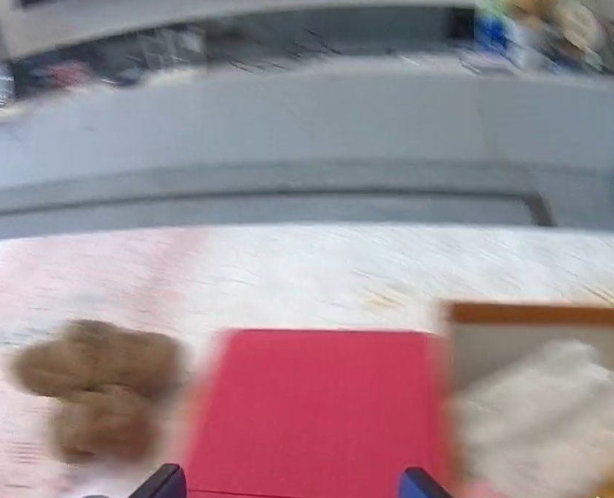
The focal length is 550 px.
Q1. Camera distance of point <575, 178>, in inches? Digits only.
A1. 64.6

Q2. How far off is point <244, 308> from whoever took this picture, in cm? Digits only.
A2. 51.5

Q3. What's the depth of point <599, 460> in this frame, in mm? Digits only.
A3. 291

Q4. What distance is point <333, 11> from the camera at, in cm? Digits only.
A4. 182.2

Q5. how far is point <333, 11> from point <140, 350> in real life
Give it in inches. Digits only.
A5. 66.9

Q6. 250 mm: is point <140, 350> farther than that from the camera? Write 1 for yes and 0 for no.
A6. 1

